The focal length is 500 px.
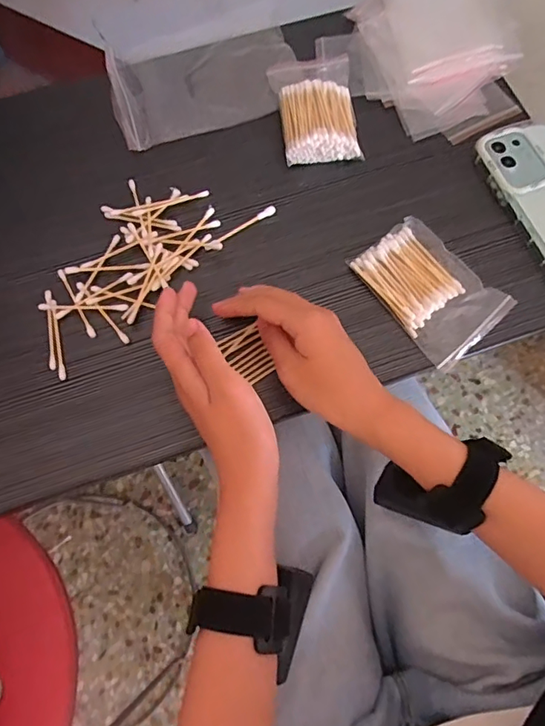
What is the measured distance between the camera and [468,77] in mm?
461

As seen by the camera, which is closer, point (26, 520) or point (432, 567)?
point (432, 567)

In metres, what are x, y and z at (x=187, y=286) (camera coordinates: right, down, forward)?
(-0.065, -0.058, 0.381)

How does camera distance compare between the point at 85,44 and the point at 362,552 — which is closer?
the point at 362,552

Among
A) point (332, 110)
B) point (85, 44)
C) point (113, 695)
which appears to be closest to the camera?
point (332, 110)

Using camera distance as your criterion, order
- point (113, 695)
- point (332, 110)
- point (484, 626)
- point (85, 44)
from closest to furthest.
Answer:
point (484, 626)
point (332, 110)
point (113, 695)
point (85, 44)

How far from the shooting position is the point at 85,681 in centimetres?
75.9

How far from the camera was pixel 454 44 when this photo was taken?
18.45 inches

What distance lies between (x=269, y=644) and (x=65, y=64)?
1138 mm

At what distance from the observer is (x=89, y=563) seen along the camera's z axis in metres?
0.816

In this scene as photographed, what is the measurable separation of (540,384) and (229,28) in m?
0.778

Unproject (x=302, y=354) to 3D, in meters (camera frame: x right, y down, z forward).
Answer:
(0.020, -0.006, 0.333)

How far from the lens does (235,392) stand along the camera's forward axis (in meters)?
0.311

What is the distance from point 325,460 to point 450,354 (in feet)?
0.426

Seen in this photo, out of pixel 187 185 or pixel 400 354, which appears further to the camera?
pixel 187 185

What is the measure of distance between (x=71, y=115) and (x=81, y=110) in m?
0.011

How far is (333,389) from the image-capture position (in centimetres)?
32.5

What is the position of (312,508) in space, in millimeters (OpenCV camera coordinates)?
(31, 113, 388)

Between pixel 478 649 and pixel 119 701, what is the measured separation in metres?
0.607

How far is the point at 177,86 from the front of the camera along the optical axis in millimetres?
478

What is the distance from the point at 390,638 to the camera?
1.386 ft

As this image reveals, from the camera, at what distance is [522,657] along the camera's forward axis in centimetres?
36.6

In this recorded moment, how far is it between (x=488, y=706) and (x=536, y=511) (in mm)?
172
